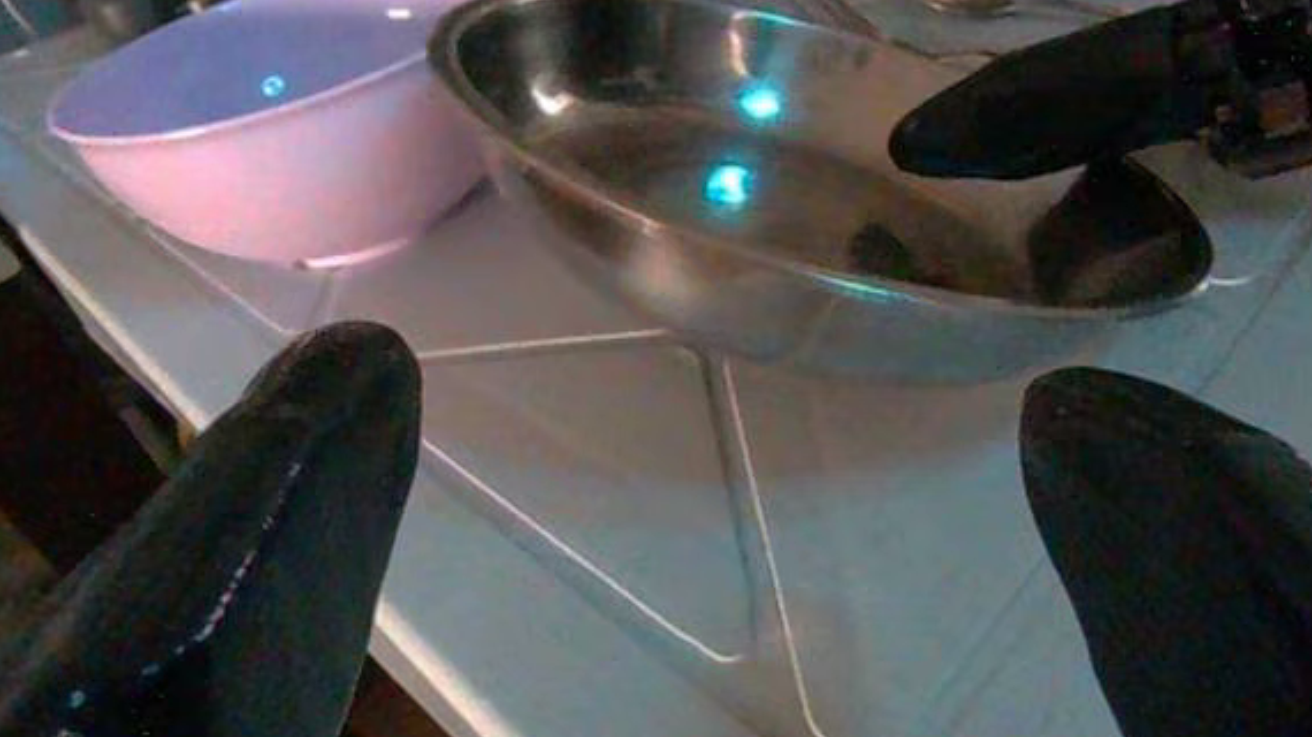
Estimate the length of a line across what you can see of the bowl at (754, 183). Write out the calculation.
Real size ~ 12.5 cm
Endpoints: (473, 111), (1186, 296)
Size in pixels = sqrt((1186 - 473)**2 + (296 - 111)**2) = 737 px
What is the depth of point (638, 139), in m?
0.240
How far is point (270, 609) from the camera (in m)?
0.063
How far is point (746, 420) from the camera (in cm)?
19.1
